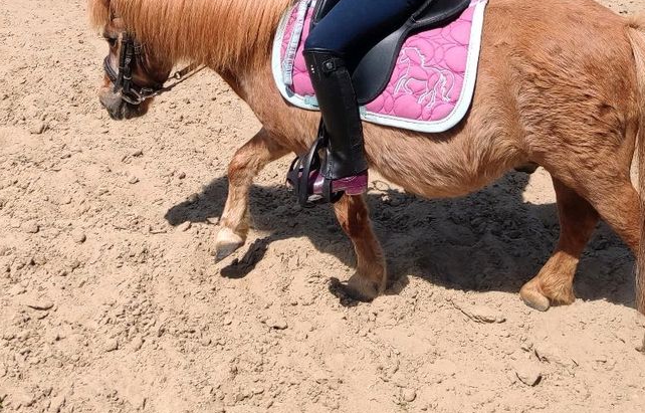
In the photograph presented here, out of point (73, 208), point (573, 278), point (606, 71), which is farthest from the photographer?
point (73, 208)

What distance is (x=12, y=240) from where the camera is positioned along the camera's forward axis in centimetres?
498

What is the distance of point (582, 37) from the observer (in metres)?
3.55

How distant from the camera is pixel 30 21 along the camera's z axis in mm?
7039

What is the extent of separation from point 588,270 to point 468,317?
2.75ft

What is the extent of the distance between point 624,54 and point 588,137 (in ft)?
1.31

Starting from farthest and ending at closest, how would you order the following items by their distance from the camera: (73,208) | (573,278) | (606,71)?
(73,208)
(573,278)
(606,71)

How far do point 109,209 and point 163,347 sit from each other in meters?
1.39

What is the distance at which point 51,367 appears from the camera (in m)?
4.17

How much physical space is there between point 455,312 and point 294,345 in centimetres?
92

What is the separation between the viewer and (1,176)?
18.0ft

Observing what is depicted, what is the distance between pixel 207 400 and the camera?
395 centimetres

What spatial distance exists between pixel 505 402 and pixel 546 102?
4.80 ft

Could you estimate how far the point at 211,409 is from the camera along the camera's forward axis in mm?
3900

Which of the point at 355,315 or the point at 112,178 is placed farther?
the point at 112,178

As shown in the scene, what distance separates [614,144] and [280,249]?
2144mm

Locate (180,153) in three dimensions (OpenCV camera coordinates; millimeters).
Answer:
(-1063, -399, 5841)

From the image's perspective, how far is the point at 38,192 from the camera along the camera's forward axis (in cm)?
537

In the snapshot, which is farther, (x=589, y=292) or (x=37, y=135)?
(x=37, y=135)

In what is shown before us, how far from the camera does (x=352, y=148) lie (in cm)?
395

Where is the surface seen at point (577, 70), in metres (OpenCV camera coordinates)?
(1.15, -0.61, 3.52)

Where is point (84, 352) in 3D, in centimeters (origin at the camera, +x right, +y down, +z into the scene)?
(-129, 79, 425)
